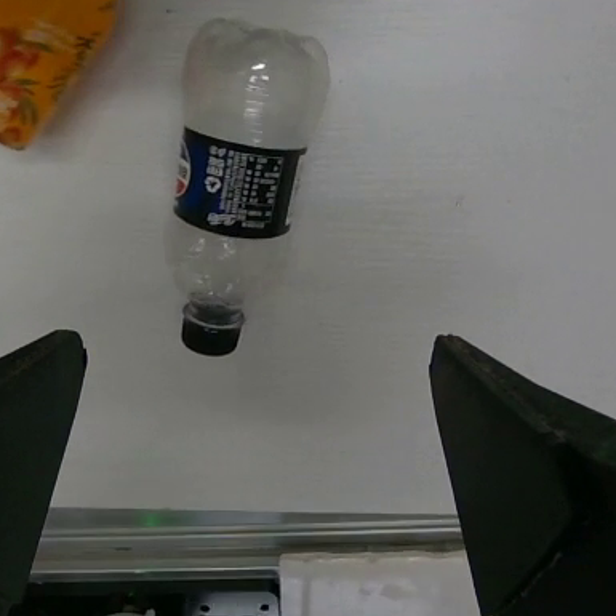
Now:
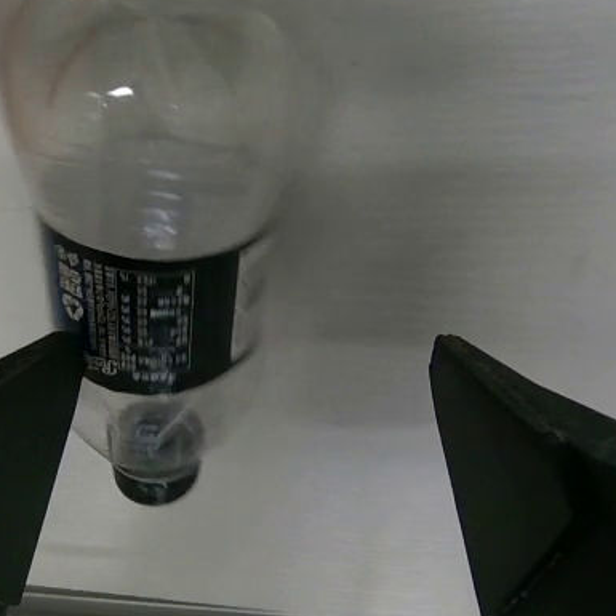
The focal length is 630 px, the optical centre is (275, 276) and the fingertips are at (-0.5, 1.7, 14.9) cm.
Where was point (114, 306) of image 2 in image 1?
[241, 177]
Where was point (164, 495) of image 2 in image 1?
[217, 343]
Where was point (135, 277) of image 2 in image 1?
[256, 158]
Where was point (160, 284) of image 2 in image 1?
[268, 162]
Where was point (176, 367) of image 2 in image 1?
[265, 219]
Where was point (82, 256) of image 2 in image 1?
[229, 149]
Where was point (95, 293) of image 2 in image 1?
[231, 171]
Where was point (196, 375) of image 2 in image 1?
[271, 228]
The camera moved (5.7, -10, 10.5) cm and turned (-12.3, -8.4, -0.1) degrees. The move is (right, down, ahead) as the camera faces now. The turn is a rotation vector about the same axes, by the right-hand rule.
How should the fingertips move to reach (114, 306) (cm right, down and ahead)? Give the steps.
Match in image 1: (241, 177)
Lens distortion: small
Without the rotation = (241, 177) rotated by (12.3, 8.4, 0.1) degrees = (335, 31)
Shift in y = 31 - 306 = -275 px
Pixels from centre = 31 - 276 = -245 px
Depth = (focal length × move down - pixels from centre × move ahead) / shift = (630 × (-10) - (-245) × 10.5) / (-275) = (-6300 - (-2572.5)) / (-275) = -3727.5 / (-275) = 13.6 cm
Right of the camera = (x - centre x) × depth / focal length = (114 - 275) × 13.6 / 630 = -3.5 cm
Down from the camera = (y - centre y) × depth / focal length = (306 - 276) × 13.6 / 630 = 0.6 cm
Offset = (right, down, depth) - fingertips = (-3.5, 0.6, 13.6) - (-0.5, 1.7, 14.9) = (-3.0, -1.1, -1.3) cm
Is that point where the fingertips would close? maybe
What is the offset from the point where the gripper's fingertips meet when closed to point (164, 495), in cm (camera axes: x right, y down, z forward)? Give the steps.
Match in image 1: (217, 343)
Lens distortion: small
Without the rotation = (217, 343) rotated by (12.3, 8.4, 0.1) degrees = (310, 207)
Shift in y = 207 - 495 = -288 px
Pixels from centre = 207 - 276 = -69 px
Depth = (focal length × move down - pixels from centre × move ahead) / shift = (630 × (-10) - (-69) × 10.5) / (-288) = (-6300 - (-724.5)) / (-288) = -5575.5 / (-288) = 19.4 cm
Right of the camera = (x - centre x) × depth / focal length = (164 - 275) × 19.4 / 630 = -3.4 cm
Down from the camera = (y - centre y) × depth / focal length = (495 - 276) × 19.4 / 630 = 6.7 cm
Offset = (right, down, depth) - fingertips = (-3.4, 6.7, 19.4) - (-0.5, 1.7, 14.9) = (-2.9, 5.0, 4.5) cm
Is that point where the fingertips would close? no
